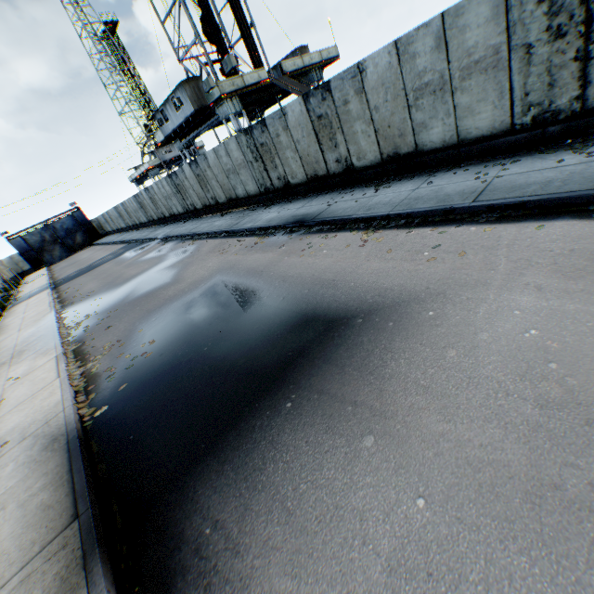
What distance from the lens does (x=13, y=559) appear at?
10.6 feet

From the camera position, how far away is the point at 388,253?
19.9 ft

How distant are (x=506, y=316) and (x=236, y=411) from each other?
3.62m

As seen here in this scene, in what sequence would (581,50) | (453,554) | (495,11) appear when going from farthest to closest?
1. (495,11)
2. (581,50)
3. (453,554)

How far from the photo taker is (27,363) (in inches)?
350

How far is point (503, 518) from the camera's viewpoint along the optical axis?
211cm

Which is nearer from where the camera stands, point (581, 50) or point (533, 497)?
point (533, 497)

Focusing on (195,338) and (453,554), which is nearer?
(453,554)

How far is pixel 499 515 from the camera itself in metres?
2.12

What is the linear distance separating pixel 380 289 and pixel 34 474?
19.5 feet

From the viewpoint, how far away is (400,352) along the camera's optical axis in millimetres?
3762

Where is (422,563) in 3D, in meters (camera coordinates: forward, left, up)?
(2.07, -0.88, -1.86)

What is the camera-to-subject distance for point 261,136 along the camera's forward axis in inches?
514

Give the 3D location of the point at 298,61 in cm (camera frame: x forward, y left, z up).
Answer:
(2372, -11, 1879)

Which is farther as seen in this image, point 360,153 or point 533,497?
point 360,153

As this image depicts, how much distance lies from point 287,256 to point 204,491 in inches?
239

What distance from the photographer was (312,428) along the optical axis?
11.0ft

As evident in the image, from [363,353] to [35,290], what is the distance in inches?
1202

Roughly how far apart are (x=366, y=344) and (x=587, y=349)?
2237 mm

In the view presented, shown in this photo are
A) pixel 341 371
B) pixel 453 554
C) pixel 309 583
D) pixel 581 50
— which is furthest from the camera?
pixel 581 50

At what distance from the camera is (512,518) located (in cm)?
209

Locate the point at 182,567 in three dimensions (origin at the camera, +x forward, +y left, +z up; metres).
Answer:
(2.67, 1.03, -2.43)

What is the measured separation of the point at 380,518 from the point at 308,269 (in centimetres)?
521
